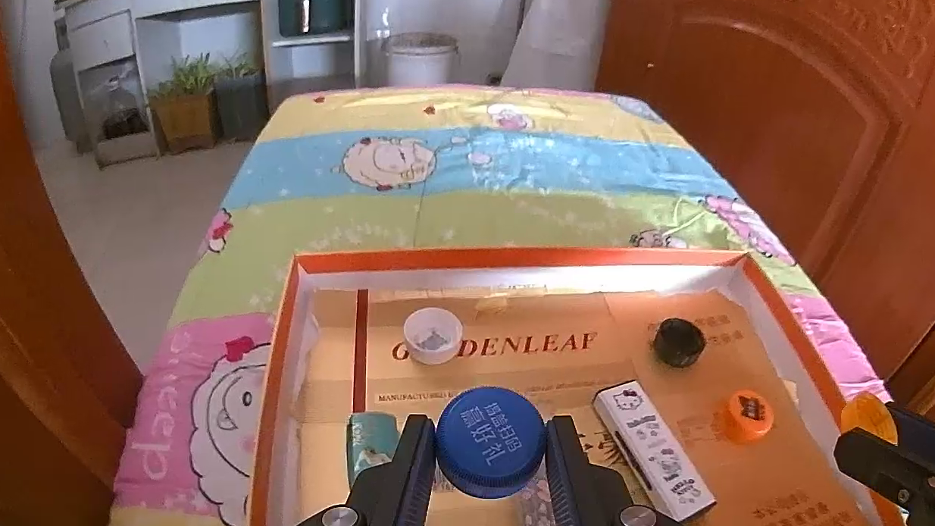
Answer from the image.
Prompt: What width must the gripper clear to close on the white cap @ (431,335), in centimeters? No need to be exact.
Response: 3 cm

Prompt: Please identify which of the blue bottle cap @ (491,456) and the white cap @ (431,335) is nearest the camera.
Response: the blue bottle cap

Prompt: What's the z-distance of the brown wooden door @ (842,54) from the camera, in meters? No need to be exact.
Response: 0.44 m

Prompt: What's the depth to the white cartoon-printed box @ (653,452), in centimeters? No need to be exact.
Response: 20 cm

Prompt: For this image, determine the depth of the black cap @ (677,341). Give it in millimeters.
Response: 257 mm

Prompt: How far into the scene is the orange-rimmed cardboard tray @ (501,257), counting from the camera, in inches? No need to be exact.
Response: 11 in

